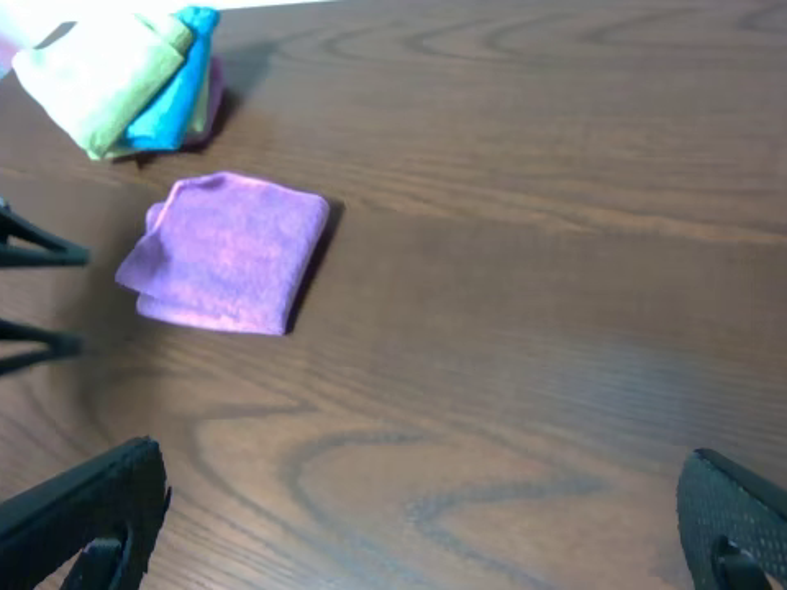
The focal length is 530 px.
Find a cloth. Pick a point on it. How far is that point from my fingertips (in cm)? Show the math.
Where the fingertips would meet: pixel (416, 487), depth: about 9.5 cm
Cloth: pixel (213, 267), depth: about 42.8 cm
Forward = object depth - fingertip depth = 42.8 - 9.5 = 33.3 cm
Right of the fingertips: about -16.4 cm
Down from the fingertips: about -5.5 cm
Distance = sqrt(forward^2 + right^2 + down^2) = sqrt(33.3^2 + (-16.4)^2 + (-5.5)^2) = 37.5 cm
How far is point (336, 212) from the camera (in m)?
0.478
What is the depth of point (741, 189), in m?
0.384
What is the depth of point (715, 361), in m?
0.323
